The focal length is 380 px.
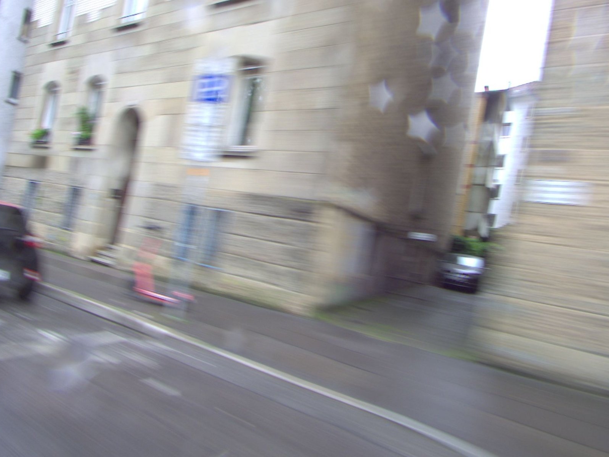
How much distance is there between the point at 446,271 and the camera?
48.8 feet

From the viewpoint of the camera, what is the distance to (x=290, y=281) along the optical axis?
6737 millimetres

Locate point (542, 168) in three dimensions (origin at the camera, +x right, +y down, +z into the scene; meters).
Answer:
(3.16, -0.77, 5.11)

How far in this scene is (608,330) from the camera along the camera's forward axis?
4.51m

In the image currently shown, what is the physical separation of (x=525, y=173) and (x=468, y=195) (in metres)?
20.6

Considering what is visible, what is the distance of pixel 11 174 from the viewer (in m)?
12.9

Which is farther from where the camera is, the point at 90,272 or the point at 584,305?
the point at 90,272

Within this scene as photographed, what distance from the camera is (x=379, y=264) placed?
9.72 m

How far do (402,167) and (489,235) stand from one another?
22492 millimetres

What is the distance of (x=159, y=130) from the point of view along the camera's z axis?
921 centimetres

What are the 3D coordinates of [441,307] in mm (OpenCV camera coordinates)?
(3855, 2145, 10657)

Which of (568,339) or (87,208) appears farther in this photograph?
(87,208)

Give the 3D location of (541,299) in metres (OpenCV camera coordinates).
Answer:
(3.06, 0.89, 4.91)

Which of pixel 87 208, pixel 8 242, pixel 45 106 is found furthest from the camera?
pixel 45 106

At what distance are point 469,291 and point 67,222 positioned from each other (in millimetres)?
14179

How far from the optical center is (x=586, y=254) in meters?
4.77

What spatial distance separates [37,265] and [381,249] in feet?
23.9

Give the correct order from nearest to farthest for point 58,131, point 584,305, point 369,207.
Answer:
point 584,305 < point 369,207 < point 58,131

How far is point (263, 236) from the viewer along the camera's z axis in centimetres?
720

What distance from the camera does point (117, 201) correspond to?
34.3ft

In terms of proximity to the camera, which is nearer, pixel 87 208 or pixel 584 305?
pixel 584 305

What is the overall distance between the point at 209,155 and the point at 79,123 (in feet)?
26.2

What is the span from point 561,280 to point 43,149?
45.6 feet
